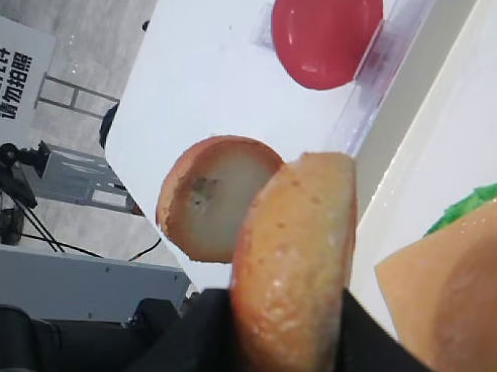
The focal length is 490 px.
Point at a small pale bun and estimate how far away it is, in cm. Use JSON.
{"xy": [211, 184], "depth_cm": 33.0}
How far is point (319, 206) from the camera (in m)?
0.104
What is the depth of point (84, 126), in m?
3.553
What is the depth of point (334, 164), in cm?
11.8
